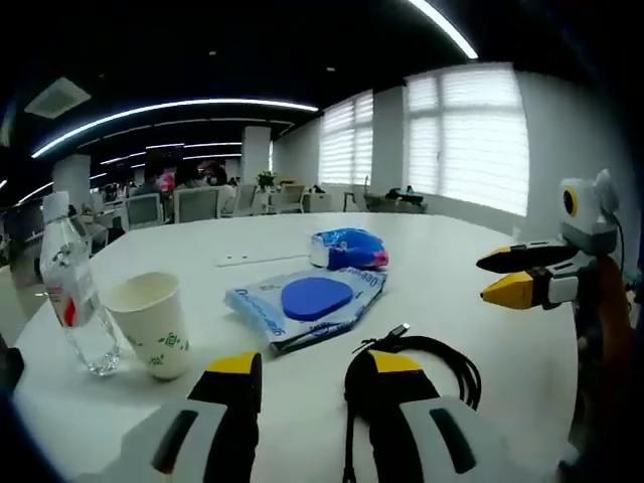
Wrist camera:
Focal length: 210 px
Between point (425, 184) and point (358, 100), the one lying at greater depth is point (358, 100).
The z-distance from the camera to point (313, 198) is 3.53 m.
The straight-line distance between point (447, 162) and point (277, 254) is 2.45 m.
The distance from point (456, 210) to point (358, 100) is 2.95 m.
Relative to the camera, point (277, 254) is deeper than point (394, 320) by 0.23 m.
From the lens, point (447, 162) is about 2.01 m away.
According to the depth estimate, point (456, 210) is 1.96 m from the camera.
